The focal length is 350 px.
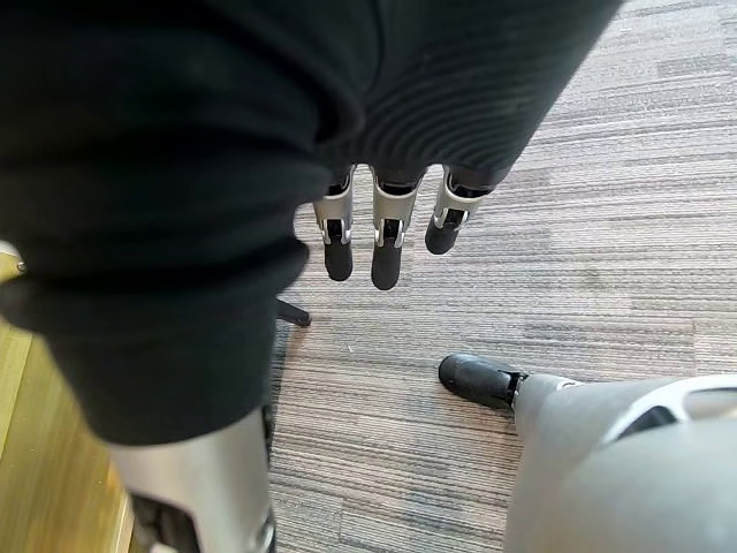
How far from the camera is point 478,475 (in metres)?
0.489

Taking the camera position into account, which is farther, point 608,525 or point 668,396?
point 668,396

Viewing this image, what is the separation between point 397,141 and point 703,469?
0.412 ft

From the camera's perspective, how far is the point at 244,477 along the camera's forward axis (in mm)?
62

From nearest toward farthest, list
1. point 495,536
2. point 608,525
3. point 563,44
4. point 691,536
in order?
point 563,44 < point 691,536 < point 608,525 < point 495,536

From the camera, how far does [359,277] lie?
2.042ft

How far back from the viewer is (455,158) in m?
0.078

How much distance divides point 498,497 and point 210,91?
574 millimetres

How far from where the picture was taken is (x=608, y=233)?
0.503 meters

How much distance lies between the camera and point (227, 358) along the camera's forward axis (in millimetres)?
53

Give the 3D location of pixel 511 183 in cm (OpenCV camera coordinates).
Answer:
(25.1, -17.2, 56.9)

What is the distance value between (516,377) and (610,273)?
0.201 m

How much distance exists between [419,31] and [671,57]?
0.747m

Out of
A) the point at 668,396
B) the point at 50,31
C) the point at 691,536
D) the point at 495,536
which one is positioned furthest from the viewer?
the point at 495,536

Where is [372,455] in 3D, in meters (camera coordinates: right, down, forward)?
(0.021, 0.262, 0.543)

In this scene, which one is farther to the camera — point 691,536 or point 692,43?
point 692,43

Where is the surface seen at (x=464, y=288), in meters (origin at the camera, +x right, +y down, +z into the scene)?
(0.169, 0.000, 0.556)

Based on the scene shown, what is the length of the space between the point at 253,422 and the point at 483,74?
6.9 cm

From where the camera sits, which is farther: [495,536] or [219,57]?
[495,536]

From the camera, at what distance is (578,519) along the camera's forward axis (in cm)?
11.9

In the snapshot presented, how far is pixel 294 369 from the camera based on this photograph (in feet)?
2.046

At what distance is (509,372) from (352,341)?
25.0 cm

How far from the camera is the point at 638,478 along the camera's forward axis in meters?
0.108
